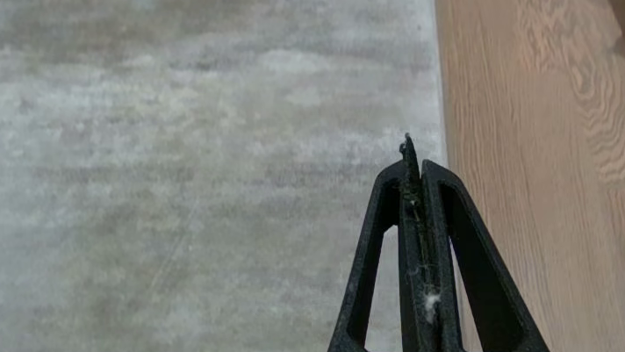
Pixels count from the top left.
Tell me how far into the scene the point at x=435, y=125 sits, measured from the camera.
(a) 42 inches
(b) 73 inches
=> (a)
How much more distant from the viewpoint is the point at x=168, y=17 than the point at x=242, y=350?
(a) 13 inches
(b) 21 inches
(c) 8 inches
=> (b)
What depth would a depth sensor at the camera report for the point at x=351, y=227?
(a) 36 inches
(b) 62 inches
=> (a)
Given the point at x=550, y=10 and the point at x=16, y=255, return the one farther from the camera.
(a) the point at x=16, y=255
(b) the point at x=550, y=10
=> (b)
Can you tell how far the point at x=283, y=251 is from the camera?
(a) 74 inches
(b) 36 inches
=> (b)
